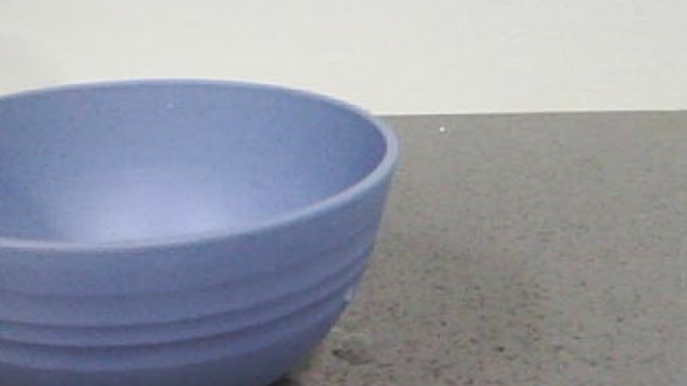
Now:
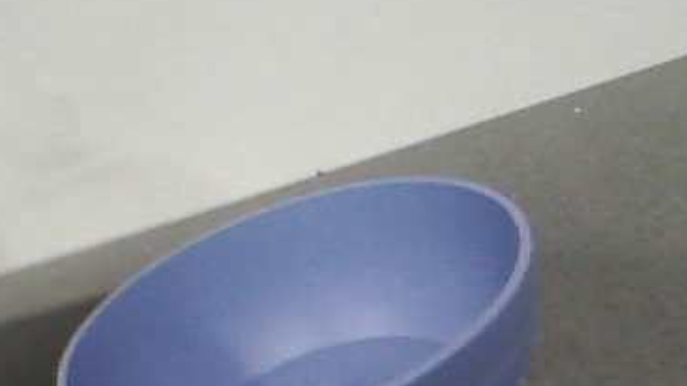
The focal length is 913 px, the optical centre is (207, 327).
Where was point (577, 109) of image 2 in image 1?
[442, 128]
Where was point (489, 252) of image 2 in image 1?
[348, 179]
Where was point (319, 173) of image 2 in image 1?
hidden
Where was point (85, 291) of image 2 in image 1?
out of view
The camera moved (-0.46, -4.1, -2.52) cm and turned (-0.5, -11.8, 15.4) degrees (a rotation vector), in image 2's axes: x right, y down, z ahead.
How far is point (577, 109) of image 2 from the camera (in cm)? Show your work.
Match in image 1: (442, 128)
Lens distortion: small
Without the rotation = (442, 128) rotated by (0.5, 11.8, -15.4) degrees = (586, 19)
Parallax in y = 19 - 109 = -90 px
Pixels from centre = 19 - 327 = -308 px
Depth = (focal length · move down - pixels from centre · move ahead) / parallax = (913 · (-4.1) - (-308) · (-2.52)) / (-90) = (-3743.3 - 776.16) / (-90) = -4519.46 / (-90) = 50.2 cm
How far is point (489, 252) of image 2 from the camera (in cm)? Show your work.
Match in image 1: (348, 179)
Lens distortion: small
Without the rotation = (348, 179) rotated by (0.5, 11.8, -15.4) degrees = (499, 103)
Parallax in y = 103 - 252 = -149 px
Pixels from centre = 103 - 327 = -224 px
Depth = (focal length · move down - pixels from centre · move ahead) / parallax = (913 · (-4.1) - (-224) · (-2.52)) / (-149) = (-3743.3 - 564.48) / (-149) = -4307.78 / (-149) = 28.9 cm
